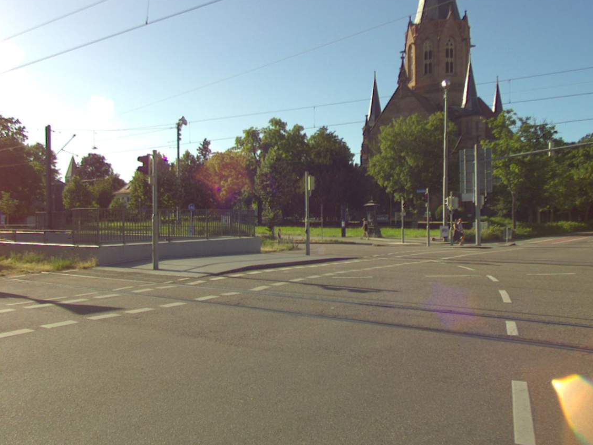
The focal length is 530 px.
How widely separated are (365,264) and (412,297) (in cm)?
699

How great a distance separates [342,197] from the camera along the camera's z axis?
255ft

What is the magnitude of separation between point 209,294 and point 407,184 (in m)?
57.6

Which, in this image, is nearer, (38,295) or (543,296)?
(543,296)

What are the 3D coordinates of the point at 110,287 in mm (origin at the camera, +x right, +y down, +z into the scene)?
(-4054, 1370, 11277)

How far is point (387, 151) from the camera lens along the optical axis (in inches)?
2803

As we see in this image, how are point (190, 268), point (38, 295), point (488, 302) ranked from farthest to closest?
point (190, 268) > point (38, 295) > point (488, 302)

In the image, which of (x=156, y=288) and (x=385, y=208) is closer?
(x=156, y=288)

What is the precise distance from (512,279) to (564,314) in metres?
4.09

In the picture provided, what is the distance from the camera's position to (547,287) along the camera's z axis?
10.5m

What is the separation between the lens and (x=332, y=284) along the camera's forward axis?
11.2m

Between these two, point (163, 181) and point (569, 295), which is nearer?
point (569, 295)

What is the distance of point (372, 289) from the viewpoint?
34.3 feet

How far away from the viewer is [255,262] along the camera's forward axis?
51.9 feet

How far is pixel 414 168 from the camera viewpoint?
65.9 metres

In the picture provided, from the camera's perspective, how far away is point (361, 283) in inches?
453

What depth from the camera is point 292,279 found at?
1234 cm

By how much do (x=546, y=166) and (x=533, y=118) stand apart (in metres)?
15.4

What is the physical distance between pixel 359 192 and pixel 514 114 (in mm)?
28551

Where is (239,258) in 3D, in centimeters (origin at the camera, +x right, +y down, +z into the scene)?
(-192, 117, 1739)

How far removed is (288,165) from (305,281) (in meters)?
31.8

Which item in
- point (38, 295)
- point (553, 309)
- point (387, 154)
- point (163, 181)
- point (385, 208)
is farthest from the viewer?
point (385, 208)

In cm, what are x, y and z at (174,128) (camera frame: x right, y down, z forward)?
(-1346, -998, 5695)
